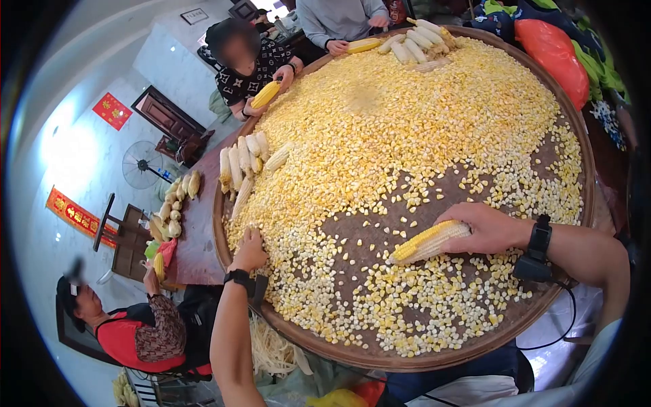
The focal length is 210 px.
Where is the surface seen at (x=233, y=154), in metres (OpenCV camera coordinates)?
(-0.363, -0.174, 0.734)

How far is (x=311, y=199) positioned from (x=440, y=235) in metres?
0.313

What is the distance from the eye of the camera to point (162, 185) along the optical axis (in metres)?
2.506

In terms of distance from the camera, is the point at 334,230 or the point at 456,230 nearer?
the point at 456,230

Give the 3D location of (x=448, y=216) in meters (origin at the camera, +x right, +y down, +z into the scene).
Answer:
(0.201, 0.028, 0.303)

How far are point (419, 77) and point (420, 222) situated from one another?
0.448m

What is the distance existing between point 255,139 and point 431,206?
674 mm

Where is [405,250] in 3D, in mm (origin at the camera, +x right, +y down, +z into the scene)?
(133, 87, 330)

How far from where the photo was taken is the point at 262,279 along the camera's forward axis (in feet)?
1.402

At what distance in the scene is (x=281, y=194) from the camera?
57.0 centimetres

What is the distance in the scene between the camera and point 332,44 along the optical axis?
76.6cm

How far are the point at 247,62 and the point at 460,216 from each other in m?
1.129

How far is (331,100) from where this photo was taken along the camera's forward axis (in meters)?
0.619

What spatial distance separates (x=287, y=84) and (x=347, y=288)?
0.778m

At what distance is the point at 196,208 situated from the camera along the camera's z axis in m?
0.972

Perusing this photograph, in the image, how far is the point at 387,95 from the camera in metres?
0.520

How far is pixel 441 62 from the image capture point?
0.482 meters

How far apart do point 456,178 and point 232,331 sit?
508mm

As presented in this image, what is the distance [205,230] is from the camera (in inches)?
32.05
